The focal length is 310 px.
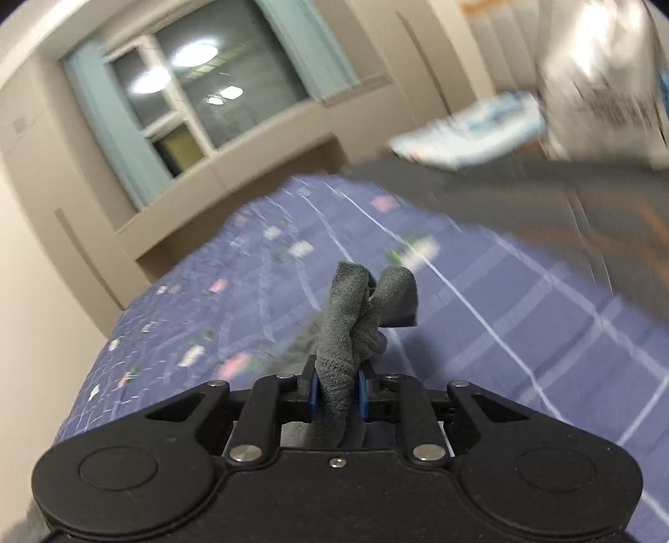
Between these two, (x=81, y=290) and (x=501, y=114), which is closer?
(x=501, y=114)

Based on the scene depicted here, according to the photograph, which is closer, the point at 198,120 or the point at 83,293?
the point at 83,293

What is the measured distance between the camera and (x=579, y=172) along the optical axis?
15.85 inches

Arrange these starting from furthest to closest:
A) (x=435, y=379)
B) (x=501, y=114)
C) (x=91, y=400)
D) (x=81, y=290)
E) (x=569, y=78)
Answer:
(x=81, y=290), (x=501, y=114), (x=91, y=400), (x=569, y=78), (x=435, y=379)

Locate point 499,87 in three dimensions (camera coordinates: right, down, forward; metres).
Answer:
(0.775, -0.986, 1.146)

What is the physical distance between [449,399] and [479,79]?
2.161 meters

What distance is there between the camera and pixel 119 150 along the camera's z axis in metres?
1.614

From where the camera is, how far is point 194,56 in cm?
174.1

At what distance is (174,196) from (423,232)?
1.569 metres

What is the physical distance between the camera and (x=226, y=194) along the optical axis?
1583 mm

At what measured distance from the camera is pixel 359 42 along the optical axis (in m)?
1.504

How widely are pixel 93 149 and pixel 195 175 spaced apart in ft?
3.086

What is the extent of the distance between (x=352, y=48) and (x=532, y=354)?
2.184 meters

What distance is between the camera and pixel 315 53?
5.646 ft

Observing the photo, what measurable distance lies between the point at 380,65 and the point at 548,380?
1.958 metres

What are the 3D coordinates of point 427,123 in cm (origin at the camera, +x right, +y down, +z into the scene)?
(53.0, -101.0, 167.5)

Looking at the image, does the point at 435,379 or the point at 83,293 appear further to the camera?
the point at 83,293

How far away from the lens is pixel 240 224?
1.049 m

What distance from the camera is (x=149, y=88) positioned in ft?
5.528

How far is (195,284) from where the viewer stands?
2.620ft

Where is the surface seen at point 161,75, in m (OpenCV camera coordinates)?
(-1.358, -1.623, 1.669)

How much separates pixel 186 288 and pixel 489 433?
89.7 cm

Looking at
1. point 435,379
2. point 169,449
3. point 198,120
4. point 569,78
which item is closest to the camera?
point 169,449
